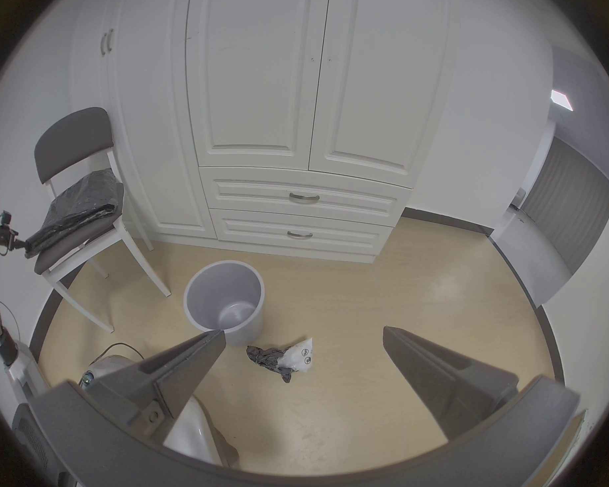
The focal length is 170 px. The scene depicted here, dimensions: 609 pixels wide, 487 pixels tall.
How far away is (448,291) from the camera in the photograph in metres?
0.789

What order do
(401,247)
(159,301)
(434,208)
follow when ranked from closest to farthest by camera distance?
(159,301)
(401,247)
(434,208)

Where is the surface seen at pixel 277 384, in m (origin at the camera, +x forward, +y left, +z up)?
(0.453, 0.084, -0.458)

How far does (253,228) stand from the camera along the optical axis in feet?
2.402

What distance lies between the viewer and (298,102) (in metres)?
0.402

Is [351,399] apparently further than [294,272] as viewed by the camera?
No

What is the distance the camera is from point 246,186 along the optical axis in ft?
1.946

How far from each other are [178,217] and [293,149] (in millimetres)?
625

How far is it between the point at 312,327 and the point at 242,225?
51.0 cm

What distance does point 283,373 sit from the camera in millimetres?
446

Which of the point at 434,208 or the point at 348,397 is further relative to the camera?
the point at 434,208

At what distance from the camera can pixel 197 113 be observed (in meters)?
0.404

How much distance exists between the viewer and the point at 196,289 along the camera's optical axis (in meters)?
0.451

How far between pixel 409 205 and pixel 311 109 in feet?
3.688

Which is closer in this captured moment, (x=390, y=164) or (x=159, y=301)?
(x=390, y=164)

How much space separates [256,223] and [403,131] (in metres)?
0.643

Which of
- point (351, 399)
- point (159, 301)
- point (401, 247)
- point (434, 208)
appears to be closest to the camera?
point (351, 399)

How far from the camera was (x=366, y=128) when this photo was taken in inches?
17.41

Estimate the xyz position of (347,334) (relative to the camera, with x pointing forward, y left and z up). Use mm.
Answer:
(604, -166, -352)

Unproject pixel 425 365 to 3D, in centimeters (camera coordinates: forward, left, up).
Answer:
(5.3, -5.1, -5.0)

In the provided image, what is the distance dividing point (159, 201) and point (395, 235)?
4.551ft

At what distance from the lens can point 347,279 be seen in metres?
0.800

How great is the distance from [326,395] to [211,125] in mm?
944
